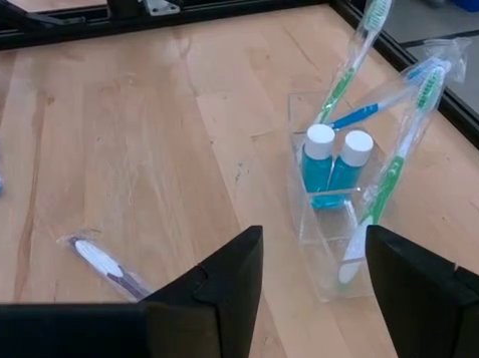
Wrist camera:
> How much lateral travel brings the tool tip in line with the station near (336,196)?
right: 0.037 m
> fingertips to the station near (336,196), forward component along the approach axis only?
approx. 0.172 m
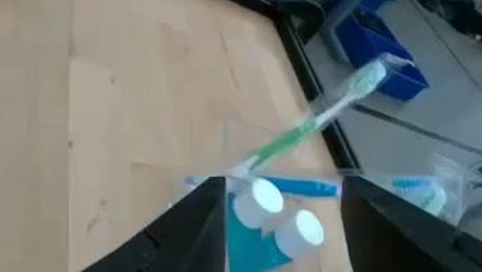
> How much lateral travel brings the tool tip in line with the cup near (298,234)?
right: 0.021 m
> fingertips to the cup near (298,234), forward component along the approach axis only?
approx. 0.114 m
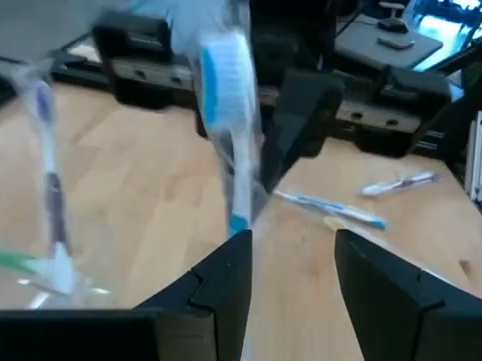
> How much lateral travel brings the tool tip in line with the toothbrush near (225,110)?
left: 0.023 m
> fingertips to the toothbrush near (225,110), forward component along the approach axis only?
approx. 0.018 m
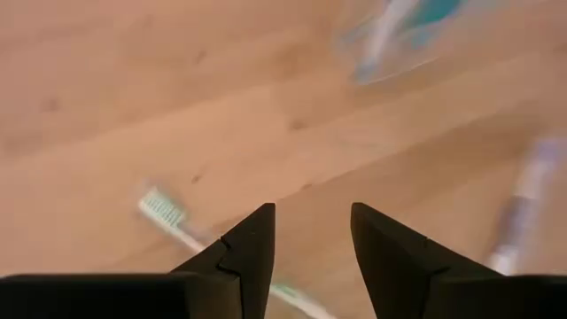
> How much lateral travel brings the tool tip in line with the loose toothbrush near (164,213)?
left: 0.095 m
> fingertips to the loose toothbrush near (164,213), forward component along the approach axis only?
approx. 0.079 m
